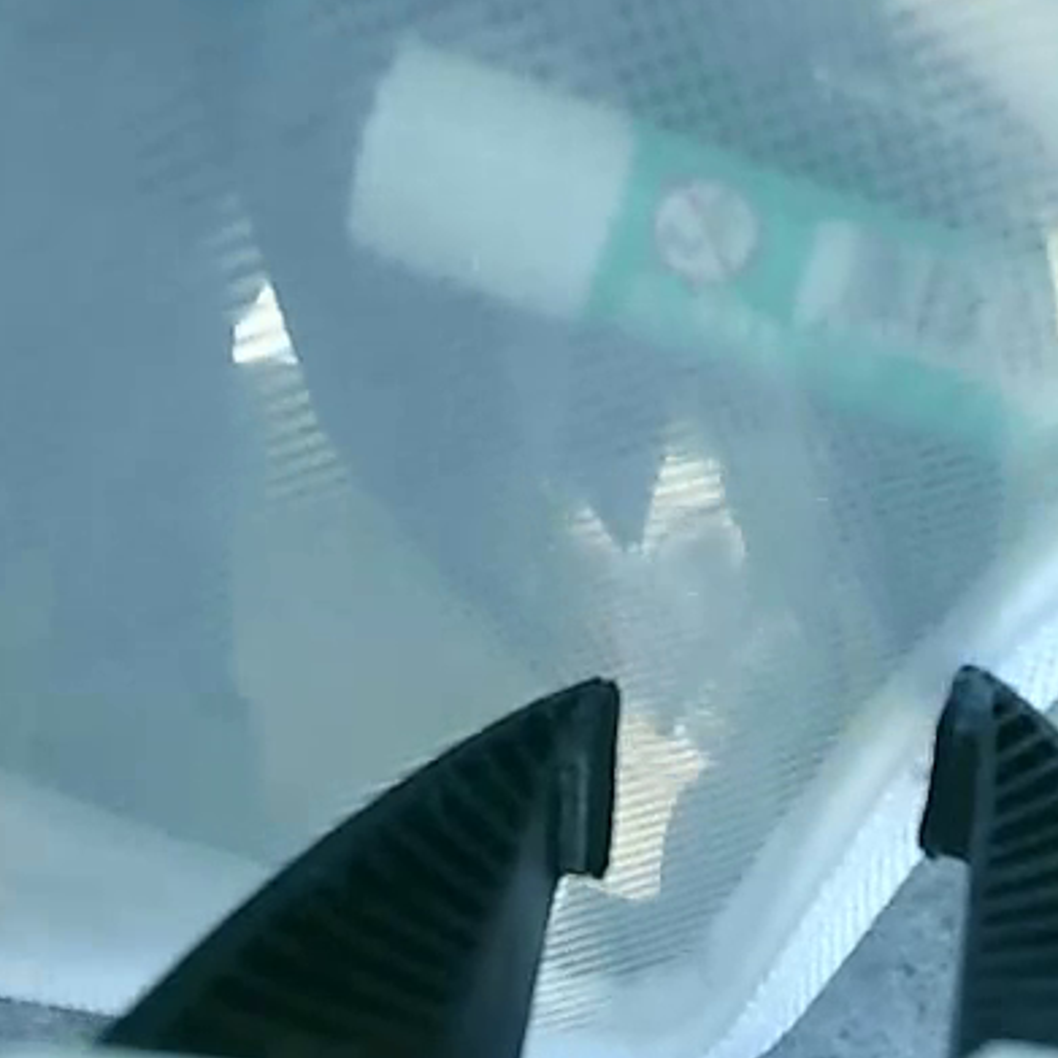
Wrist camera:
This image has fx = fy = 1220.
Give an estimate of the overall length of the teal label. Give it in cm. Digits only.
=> 4.7
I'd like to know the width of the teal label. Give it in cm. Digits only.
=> 2.0
